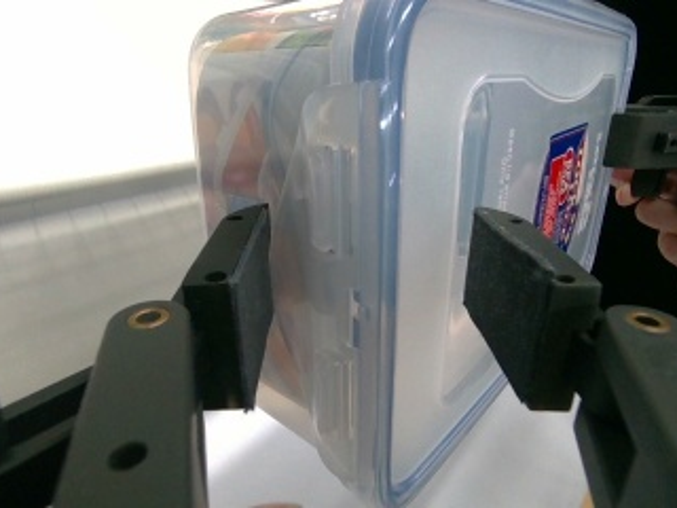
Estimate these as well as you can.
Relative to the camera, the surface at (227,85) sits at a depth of 123 mm.
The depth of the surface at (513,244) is 89 mm.
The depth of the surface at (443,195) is 120 mm.
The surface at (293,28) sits 105 mm from the camera.
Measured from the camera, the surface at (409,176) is 102 mm away.
